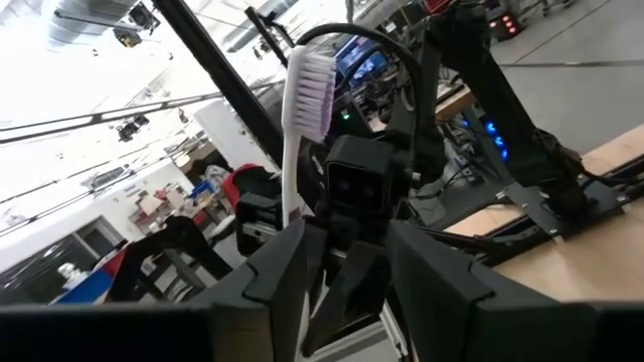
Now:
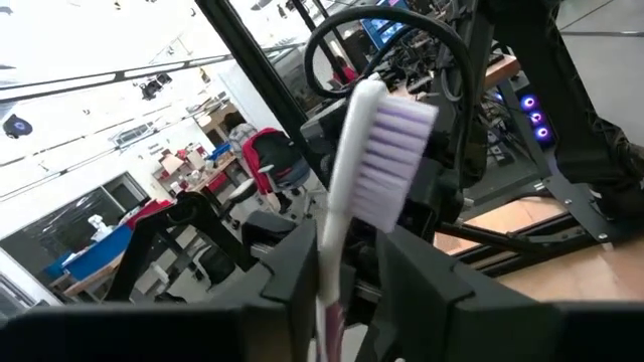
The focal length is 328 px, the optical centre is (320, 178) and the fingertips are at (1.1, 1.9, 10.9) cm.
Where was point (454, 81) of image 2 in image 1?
[410, 94]
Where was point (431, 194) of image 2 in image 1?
[385, 168]
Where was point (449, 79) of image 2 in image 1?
[407, 95]
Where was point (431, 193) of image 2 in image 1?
[385, 167]
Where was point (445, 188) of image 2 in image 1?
[397, 164]
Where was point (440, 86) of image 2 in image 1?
[400, 101]
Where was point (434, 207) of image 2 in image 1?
[387, 178]
